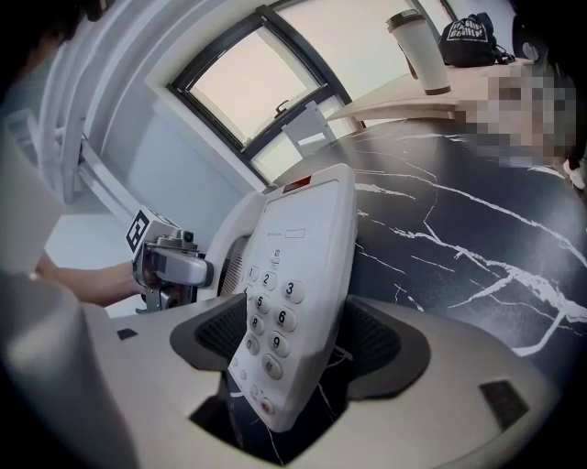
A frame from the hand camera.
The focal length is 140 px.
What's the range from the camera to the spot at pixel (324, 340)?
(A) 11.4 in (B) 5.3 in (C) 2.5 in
C
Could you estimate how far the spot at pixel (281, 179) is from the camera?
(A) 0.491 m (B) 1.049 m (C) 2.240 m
A
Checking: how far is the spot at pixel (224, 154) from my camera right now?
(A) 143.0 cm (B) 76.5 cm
B
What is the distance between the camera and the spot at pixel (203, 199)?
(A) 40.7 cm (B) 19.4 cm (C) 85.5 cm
C
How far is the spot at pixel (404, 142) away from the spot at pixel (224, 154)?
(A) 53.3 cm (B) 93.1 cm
B
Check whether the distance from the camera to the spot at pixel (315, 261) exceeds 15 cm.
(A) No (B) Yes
A
